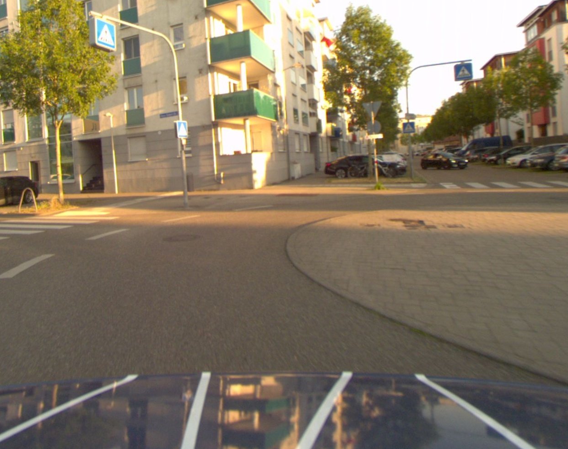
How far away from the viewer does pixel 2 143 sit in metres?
25.0

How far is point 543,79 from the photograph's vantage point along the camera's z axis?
3262cm

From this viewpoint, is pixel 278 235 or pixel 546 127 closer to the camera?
pixel 278 235

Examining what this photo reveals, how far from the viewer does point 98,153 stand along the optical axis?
81.0 feet

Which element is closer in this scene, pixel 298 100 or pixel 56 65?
pixel 56 65

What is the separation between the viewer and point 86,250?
7968 mm

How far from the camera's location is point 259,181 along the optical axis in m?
21.1

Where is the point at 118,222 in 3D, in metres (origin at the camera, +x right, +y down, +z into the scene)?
(-5.03, -0.02, 12.06)

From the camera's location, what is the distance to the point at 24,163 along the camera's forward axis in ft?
81.0

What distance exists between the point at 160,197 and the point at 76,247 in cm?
1126

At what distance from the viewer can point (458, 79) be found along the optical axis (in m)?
22.4

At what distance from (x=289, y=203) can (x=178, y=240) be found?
7014 mm

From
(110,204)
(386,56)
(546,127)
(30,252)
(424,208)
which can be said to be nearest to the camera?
(30,252)

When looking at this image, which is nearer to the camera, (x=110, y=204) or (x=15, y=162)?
(x=110, y=204)

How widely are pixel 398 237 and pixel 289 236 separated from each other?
2000 mm

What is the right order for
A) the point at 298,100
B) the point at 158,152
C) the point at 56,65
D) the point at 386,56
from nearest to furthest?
the point at 56,65, the point at 386,56, the point at 158,152, the point at 298,100

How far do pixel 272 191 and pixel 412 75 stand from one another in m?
8.75

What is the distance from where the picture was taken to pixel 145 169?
2192cm

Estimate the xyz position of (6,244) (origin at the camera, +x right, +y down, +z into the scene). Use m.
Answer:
(-6.38, 0.51, 8.74)

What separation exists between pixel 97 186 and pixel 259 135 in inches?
407

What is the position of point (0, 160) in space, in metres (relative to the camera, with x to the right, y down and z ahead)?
(-19.54, -4.17, 25.35)

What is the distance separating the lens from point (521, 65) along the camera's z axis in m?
34.4

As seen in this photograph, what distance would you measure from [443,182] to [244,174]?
9814mm
